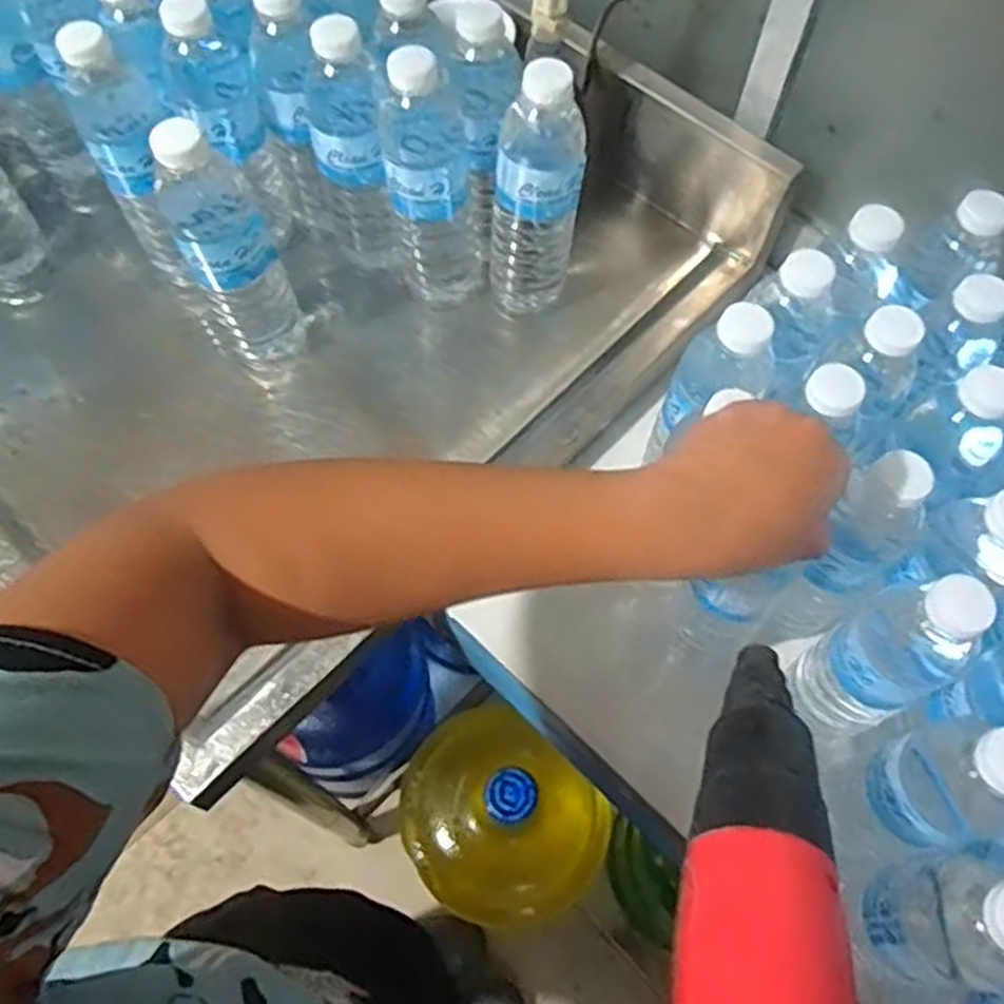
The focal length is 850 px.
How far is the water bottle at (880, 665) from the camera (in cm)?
50.9
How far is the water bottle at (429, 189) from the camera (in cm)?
62.6
